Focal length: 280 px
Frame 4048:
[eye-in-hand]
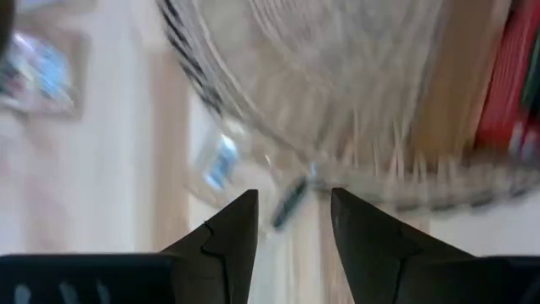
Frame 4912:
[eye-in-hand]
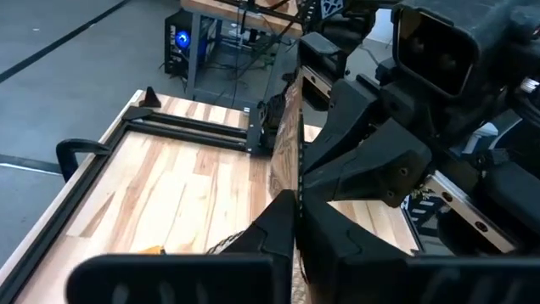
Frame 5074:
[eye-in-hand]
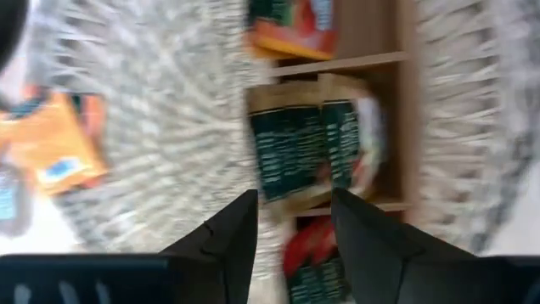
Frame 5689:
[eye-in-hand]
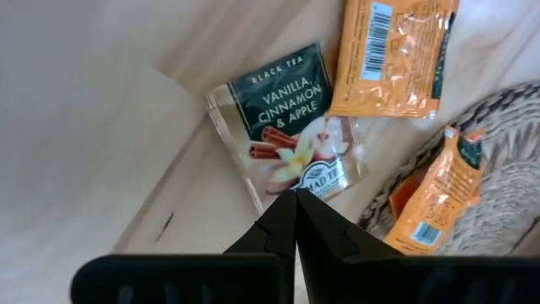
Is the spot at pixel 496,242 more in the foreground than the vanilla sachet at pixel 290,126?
no
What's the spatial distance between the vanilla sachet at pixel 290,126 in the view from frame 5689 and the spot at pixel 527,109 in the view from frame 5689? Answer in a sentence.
The vector from the vanilla sachet at pixel 290,126 in the view from frame 5689 to the spot at pixel 527,109 in the view from frame 5689 has a length of 19.6 cm.
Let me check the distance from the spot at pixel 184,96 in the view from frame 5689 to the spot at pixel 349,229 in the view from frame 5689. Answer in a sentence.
The actual distance between the spot at pixel 184,96 in the view from frame 5689 and the spot at pixel 349,229 in the view from frame 5689 is close to 6.9 cm.
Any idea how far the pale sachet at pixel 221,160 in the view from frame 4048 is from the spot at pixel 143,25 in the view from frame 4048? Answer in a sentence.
As the crow flies, the pale sachet at pixel 221,160 in the view from frame 4048 to the spot at pixel 143,25 in the view from frame 4048 is 11.2 cm.
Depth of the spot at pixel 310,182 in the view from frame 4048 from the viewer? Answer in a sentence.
The camera is separated from the spot at pixel 310,182 in the view from frame 4048 by 19.2 cm.
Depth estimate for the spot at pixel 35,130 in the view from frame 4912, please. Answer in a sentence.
The estimated depth of the spot at pixel 35,130 in the view from frame 4912 from the camera is 169.5 cm.
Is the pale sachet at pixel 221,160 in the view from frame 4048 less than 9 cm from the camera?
no
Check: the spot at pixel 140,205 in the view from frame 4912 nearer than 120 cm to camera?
yes
